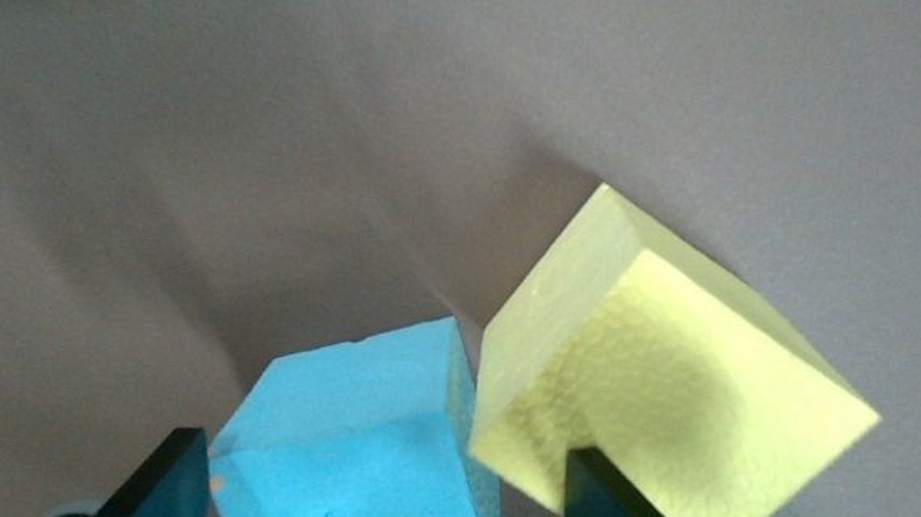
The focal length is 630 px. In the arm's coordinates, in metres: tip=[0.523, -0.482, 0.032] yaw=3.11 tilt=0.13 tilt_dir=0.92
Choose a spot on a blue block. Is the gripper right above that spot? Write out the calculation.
Blue block: pixel (354, 483)
Going straight down, the gripper lands at: (392, 466)
Error right in the picture ≈ -0.006 m
Error up in the picture ≈ 0.006 m, ignoring height (the point only appears below the landing spot because of the viewpoint)
Picture right, in the arm's axes = (cos(yaw), sin(yaw)) = (cos(3.11), sin(3.11)) = (-1.000, 0.032)
Picture up, in the arm's axes = (-sin(yaw), cos(yaw)) = (-0.032, -1.000)
Move = error right × picture right + error up × picture up = -0.006 × (-1.000, 0.032) + 0.006 × (-0.032, -1.000) = (0.006, -0.006) m
Target = tip + move = (0.523, -0.482) + (0.006, -0.006) = (0.529, -0.488) m
Length of the move = √(0.006² + (-0.006)²) = 0.008 m
Lined up (within 0.02 m)? 0.008 < 0.02, so yes
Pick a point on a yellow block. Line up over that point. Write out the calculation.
Yellow block: pixel (669, 393)
Going straight down, the gripper lands at: (392, 466)
Error right in the picture ≈ 0.063 m
Error up in the picture ≈ 0.033 m
Picture right, in the arm's axes = (cos(yaw), sin(yaw)) = (cos(3.11), sin(3.11)) = (-1.000, 0.032)
Picture up, in the arm's axes = (-sin(yaw), cos(yaw)) = (-0.032, -1.000)
Move = error right × picture right + error up × picture up = 0.063 × (-1.000, 0.032) + 0.033 × (-0.032, -1.000) = (-0.064, -0.031) m
Target = tip + move = (0.523, -0.482) + (-0.064, -0.031) = (0.459, -0.513) m
Length of the move = √((-0.064)² + (-0.031)²) = 0.071 m
Already lined up (within 0.02 m)? 0.071 ≥ 0.02, so no
